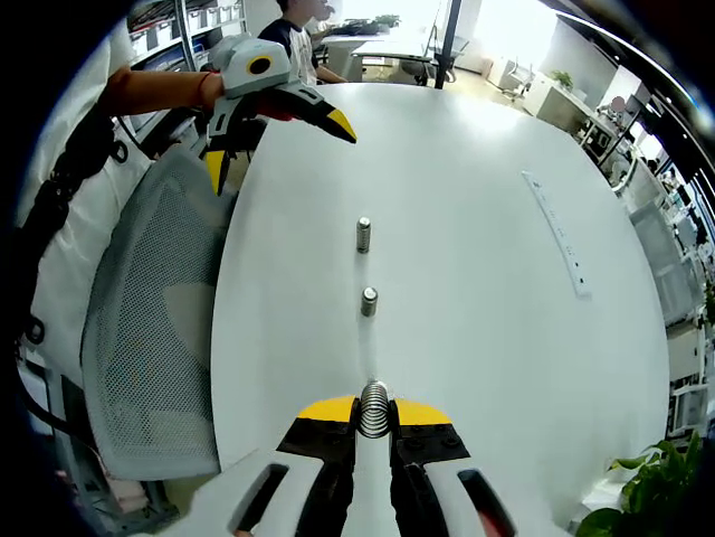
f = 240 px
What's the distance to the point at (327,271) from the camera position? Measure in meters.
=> Close to 0.289 meters.
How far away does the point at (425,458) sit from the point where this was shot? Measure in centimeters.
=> I'd say 6.2 centimeters.
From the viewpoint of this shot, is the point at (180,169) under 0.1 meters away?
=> Nope
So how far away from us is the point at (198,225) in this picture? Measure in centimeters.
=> 28.0 centimeters from the camera.
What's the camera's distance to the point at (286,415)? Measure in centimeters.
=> Roughly 22.2 centimeters from the viewpoint.
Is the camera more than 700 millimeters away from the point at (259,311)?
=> Nope
